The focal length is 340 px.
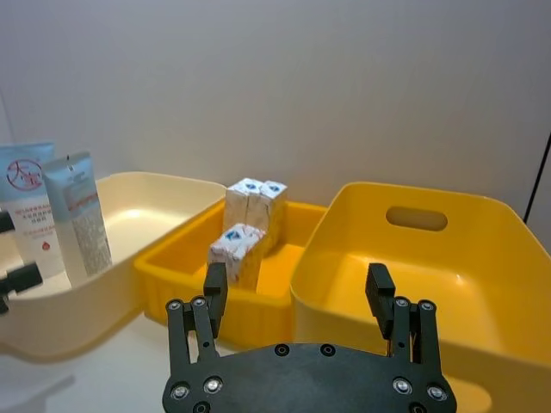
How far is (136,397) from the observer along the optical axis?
29.2 centimetres

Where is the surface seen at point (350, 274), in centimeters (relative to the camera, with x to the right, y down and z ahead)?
(10.3, 9.4, 47.3)

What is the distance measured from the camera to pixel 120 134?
0.630m

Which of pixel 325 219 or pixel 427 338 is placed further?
pixel 325 219

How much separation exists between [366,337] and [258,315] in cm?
12.5

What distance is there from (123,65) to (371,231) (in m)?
0.492

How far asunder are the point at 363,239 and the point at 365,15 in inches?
11.80

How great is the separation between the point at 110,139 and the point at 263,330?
508 millimetres

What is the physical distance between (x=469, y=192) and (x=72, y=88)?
697 millimetres

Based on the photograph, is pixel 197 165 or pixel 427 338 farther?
pixel 197 165

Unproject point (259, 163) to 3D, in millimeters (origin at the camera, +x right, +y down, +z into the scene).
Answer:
(-28, -69, 541)

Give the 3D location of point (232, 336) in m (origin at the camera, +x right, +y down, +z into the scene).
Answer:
(-0.045, 0.132, 0.342)

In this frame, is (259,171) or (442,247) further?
(259,171)

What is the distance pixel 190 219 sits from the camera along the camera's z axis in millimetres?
447

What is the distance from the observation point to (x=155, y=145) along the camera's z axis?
1.996ft

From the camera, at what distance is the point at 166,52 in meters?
0.536

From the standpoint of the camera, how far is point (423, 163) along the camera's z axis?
0.450 m

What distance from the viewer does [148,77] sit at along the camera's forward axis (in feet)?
1.852

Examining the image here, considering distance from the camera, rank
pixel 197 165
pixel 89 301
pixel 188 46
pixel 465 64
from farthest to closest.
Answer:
pixel 197 165, pixel 188 46, pixel 465 64, pixel 89 301

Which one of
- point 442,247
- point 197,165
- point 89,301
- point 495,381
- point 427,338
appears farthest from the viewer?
point 197,165

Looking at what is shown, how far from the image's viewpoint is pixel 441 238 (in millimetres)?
461

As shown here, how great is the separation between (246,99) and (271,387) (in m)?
0.464

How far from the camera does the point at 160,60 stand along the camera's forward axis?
545 mm
